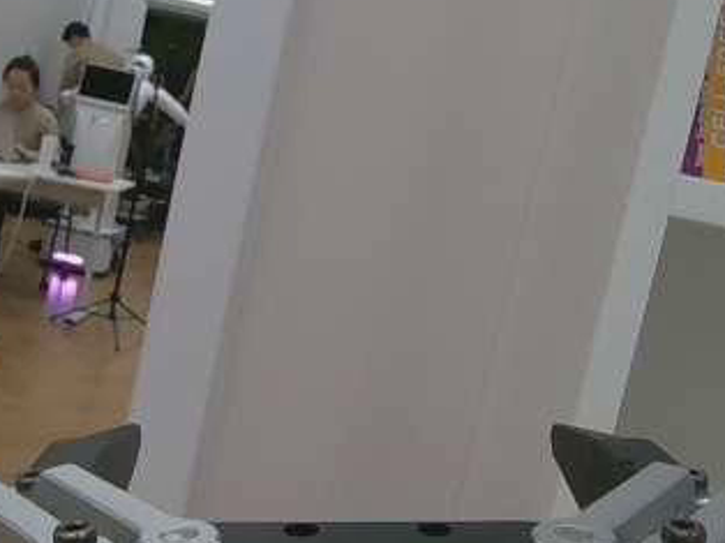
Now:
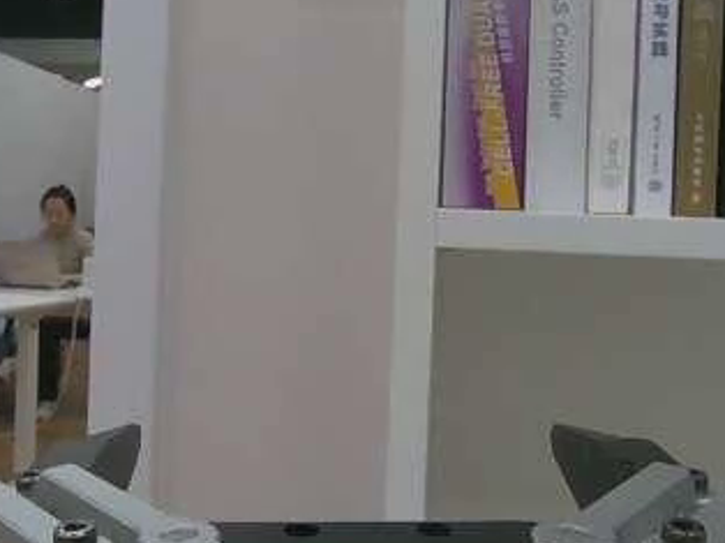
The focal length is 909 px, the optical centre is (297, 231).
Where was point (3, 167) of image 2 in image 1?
out of view
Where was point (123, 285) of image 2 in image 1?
[214, 185]
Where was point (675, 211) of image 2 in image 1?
out of view
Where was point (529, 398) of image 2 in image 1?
hidden
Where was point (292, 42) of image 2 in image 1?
out of view
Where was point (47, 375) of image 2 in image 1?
out of view
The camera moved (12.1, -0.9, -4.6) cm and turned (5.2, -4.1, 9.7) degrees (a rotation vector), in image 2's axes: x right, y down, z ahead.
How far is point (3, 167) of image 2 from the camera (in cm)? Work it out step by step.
In image 1: out of view, so can't triangulate
Depth ≈ 593.9 cm
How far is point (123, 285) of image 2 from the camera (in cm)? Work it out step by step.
In image 1: (214, 185)
Lens distortion: small
Corrected for the turn = (214, 185) rotated by (-5.2, 4.1, -9.7) degrees = (279, 276)
Shift in x = 279 - 123 = 156 px
Pixels from centre = 279 - 297 = -18 px
Depth = (focal length · move right - pixels from centre · move ahead) / shift = (909 · 12.1 - (-18) · (-4.6)) / 156 = (10998.9 - 82.8) / 156 = 10916.1 / 156 = 70.0 cm
